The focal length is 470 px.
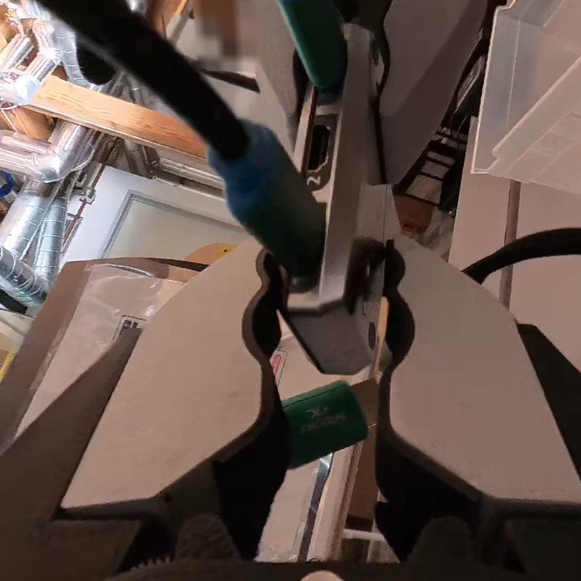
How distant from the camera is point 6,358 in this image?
164.13 inches

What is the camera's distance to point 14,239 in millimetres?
3395

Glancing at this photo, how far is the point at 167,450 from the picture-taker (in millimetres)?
72

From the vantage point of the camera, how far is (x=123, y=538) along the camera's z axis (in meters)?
0.06

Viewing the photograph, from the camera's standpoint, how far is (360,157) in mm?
115

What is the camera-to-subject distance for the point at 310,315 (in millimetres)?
103
